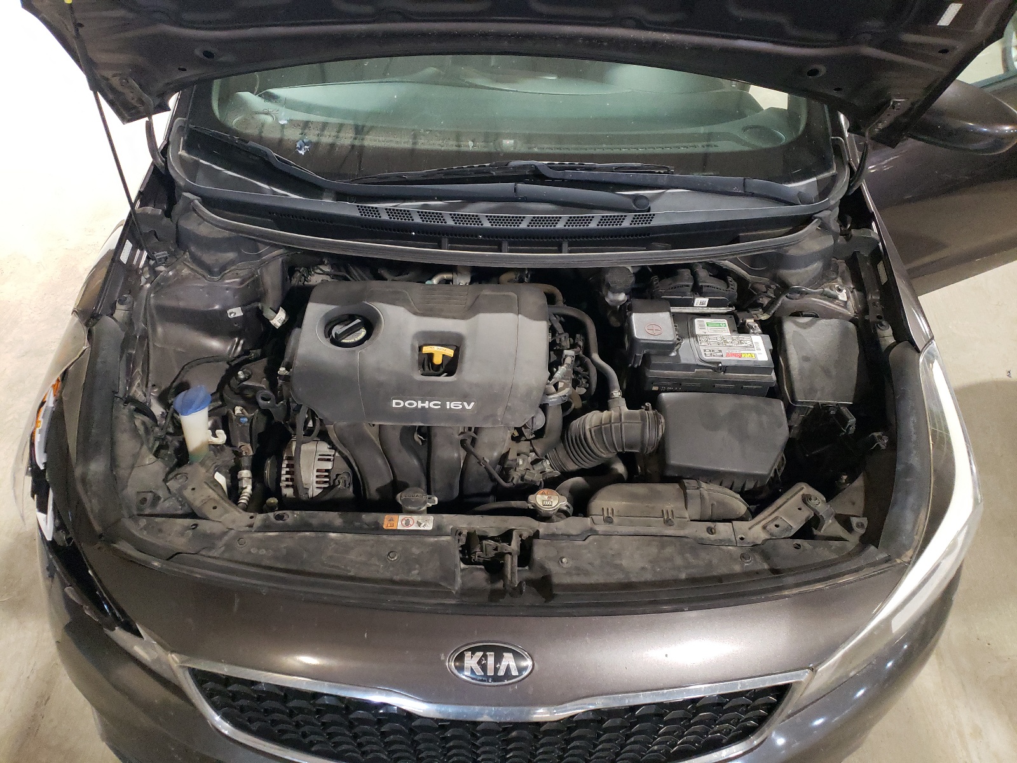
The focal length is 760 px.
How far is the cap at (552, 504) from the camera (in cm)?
122.5
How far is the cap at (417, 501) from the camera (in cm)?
122.5
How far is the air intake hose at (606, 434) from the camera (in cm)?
142.0
